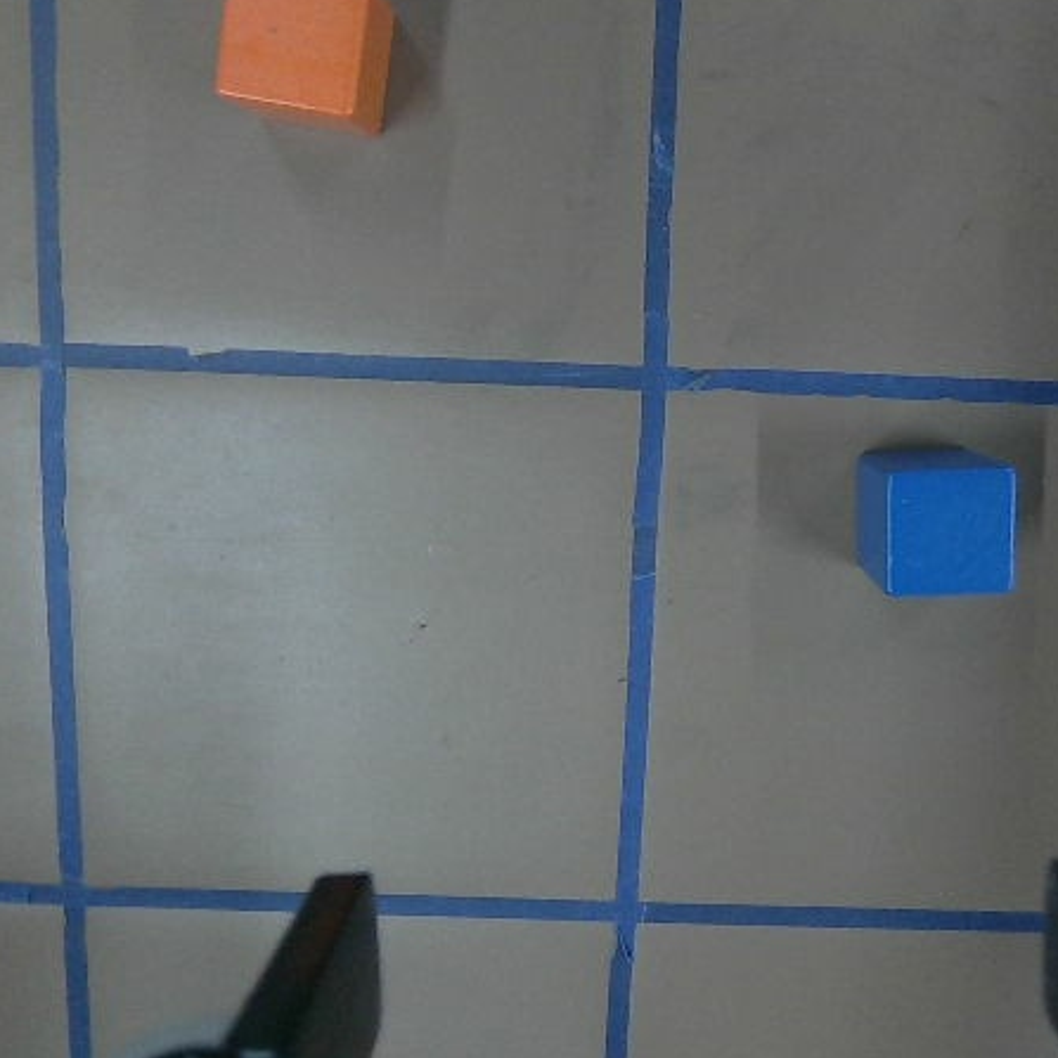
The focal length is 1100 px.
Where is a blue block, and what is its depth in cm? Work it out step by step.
Pixel: (936, 505)
Endpoints: (857, 521), (1014, 521)
Size in the image = 1014 - 857 = 157 px
Actual size ≈ 6.0 cm
Distance from the camera = focal length × actual size / size in the image = 1100 × 6.0 / 157 = 42.0 cm
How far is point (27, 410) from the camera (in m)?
0.447
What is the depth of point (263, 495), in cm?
45.5
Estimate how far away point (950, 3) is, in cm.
42.8
